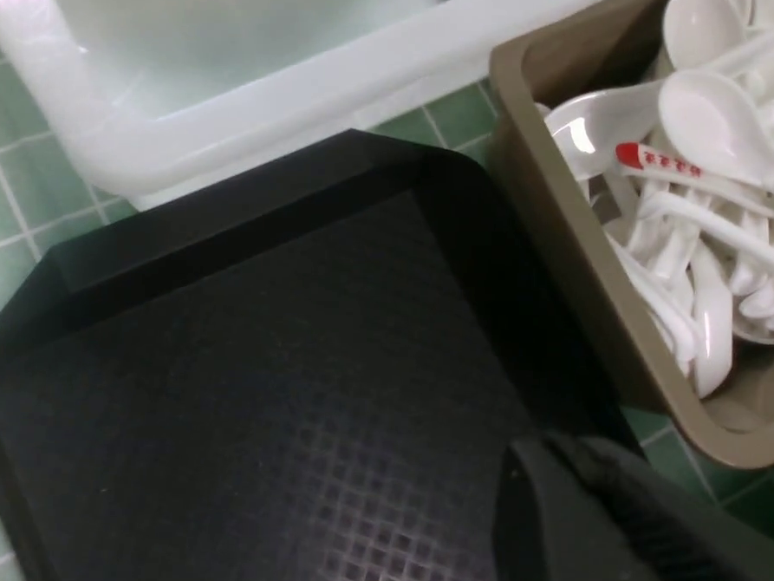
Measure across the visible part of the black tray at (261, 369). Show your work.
Real span ≈ 30.8 cm
Edges: (4, 523), (563, 305)
Span in the image = √((563 - 4)² + (523 - 305)²) = 600 px
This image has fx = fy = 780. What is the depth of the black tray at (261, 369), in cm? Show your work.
Distance = focal length × real span / span in the image = 780 × 30.8 / 600 = 40.0 cm
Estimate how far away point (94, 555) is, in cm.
37.0
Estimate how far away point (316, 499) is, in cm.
39.1
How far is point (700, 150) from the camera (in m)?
0.39
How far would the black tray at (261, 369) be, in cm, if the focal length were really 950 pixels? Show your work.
Distance = focal length × real span / span in the image = 950 × 30.8 / 600 = 48.8 cm
